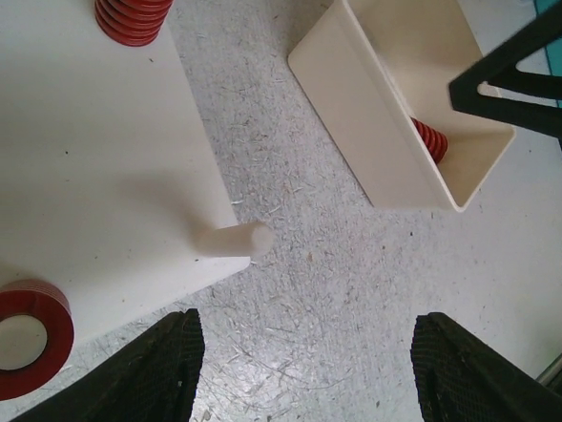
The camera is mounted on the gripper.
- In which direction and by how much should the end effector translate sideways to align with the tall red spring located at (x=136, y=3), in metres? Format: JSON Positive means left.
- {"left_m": 0.073}
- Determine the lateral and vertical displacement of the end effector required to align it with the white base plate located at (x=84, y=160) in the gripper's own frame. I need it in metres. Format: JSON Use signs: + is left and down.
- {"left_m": 0.102, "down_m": -0.017}
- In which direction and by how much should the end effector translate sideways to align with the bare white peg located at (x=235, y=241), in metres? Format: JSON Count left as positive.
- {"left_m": 0.031}
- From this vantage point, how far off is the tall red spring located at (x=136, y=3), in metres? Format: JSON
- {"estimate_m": 0.151}
